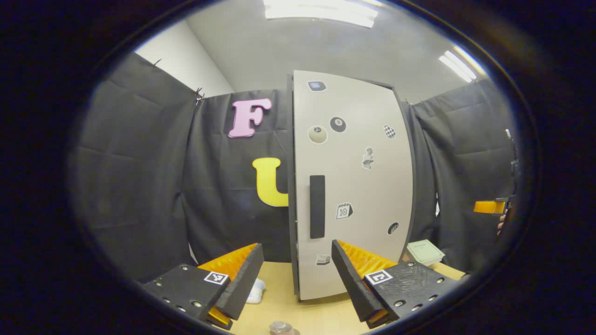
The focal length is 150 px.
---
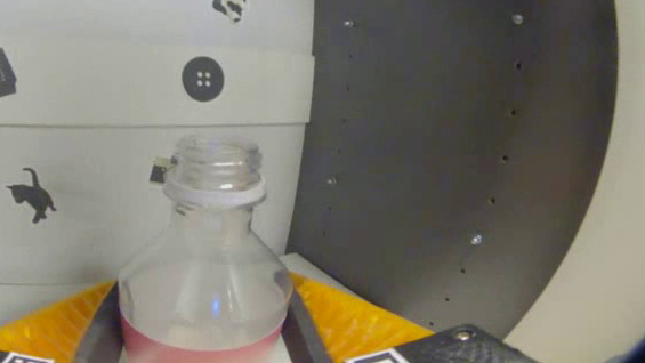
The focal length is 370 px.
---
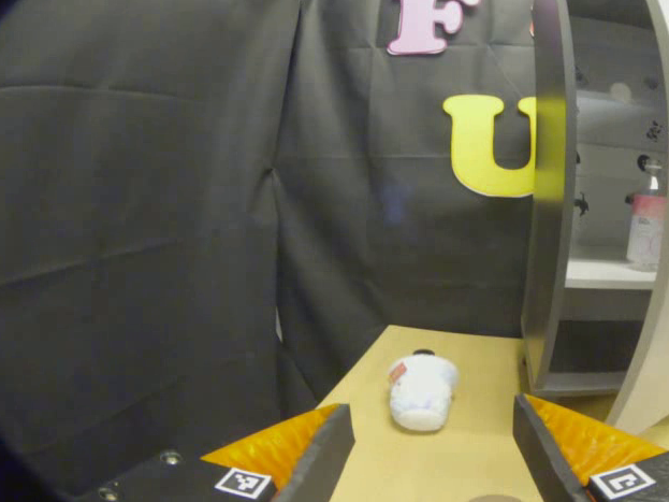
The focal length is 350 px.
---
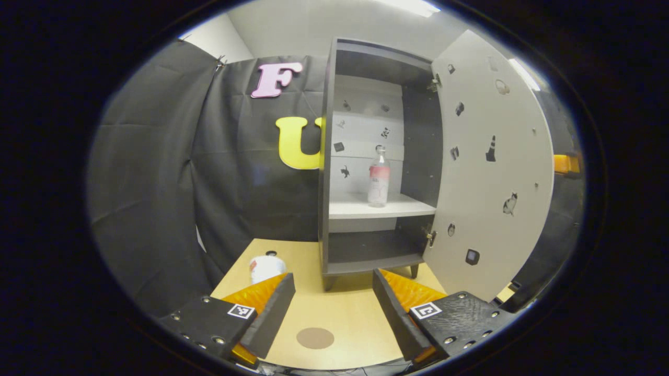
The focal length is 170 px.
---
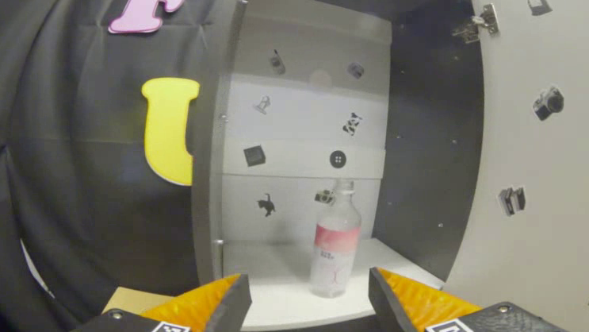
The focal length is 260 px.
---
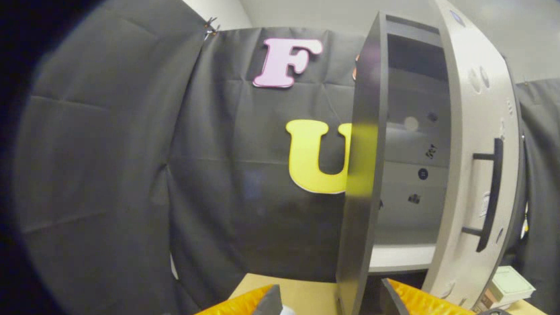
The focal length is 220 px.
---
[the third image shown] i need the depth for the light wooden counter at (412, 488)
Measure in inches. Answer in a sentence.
The range from the camera to the light wooden counter at (412, 488) is 16.1 inches.

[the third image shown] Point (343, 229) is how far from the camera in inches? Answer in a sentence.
The distance between the lens and point (343, 229) is 38.8 inches.

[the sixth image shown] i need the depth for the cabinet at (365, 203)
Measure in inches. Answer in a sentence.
Seen from the camera, the cabinet at (365, 203) lies at a depth of 14.9 inches.

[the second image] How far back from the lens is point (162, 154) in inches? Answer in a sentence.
The picture puts point (162, 154) at a depth of 10.9 inches.

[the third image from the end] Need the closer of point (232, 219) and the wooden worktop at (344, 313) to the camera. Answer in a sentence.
Point (232, 219) and the wooden worktop at (344, 313) differ in depth, and the closer of them is the wooden worktop at (344, 313).

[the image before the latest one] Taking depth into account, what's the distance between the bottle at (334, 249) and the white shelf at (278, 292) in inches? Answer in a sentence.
The straight-line distance between the bottle at (334, 249) and the white shelf at (278, 292) is 5.1 inches.

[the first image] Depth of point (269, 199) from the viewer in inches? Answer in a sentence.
Point (269, 199) appears at a camera distance of 31.4 inches.

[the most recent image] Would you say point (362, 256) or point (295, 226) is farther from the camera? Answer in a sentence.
Ranking point (362, 256) and point (295, 226) by depth, the farther comes out as point (295, 226).

